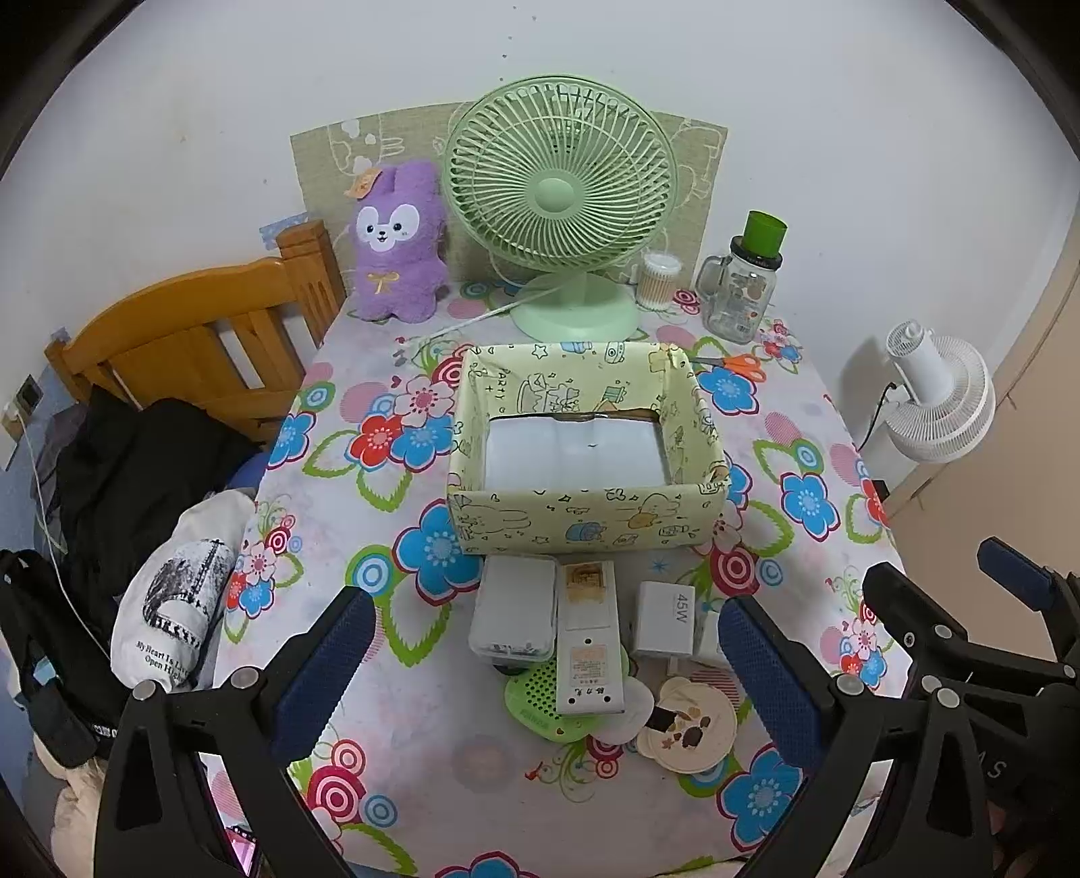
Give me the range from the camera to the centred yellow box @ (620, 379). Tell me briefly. Looks like 374 mm.
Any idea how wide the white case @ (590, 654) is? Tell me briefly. I'd put it at 42 mm.
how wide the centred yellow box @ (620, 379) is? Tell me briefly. Best guess: 197 mm.
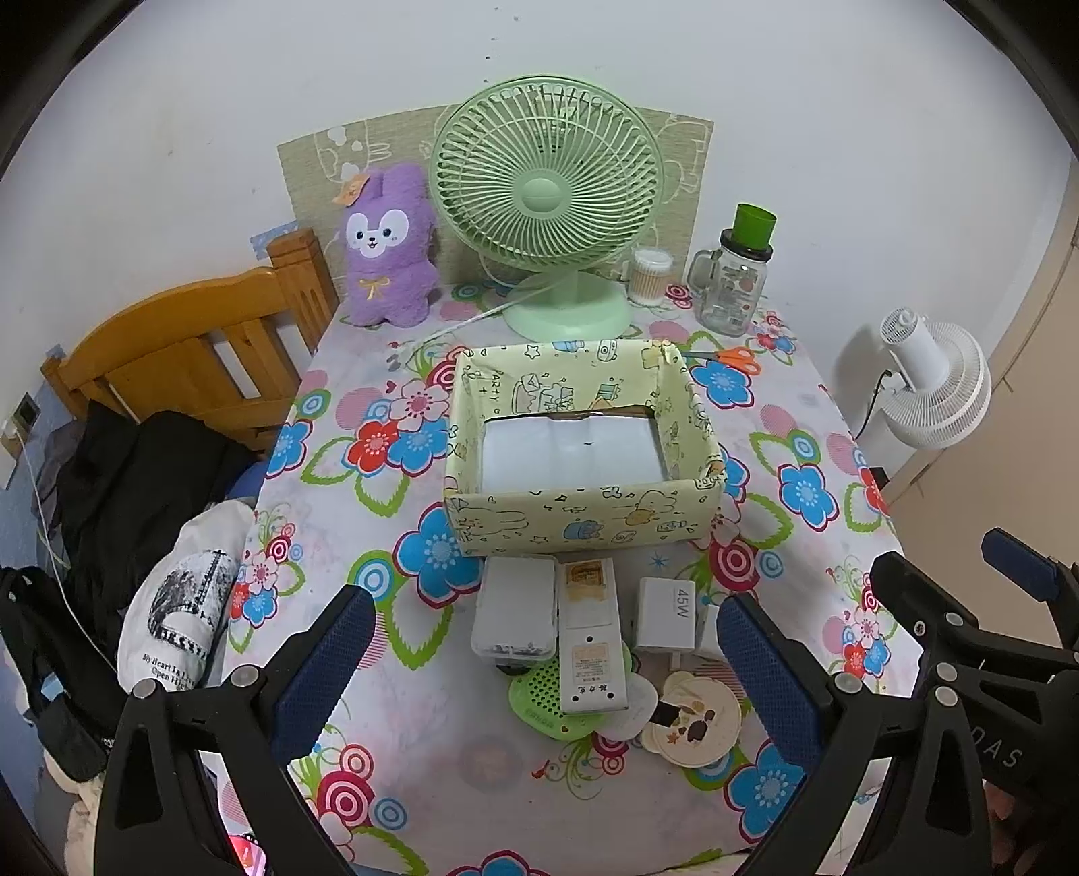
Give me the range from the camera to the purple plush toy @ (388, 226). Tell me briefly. Looks like 429 mm.
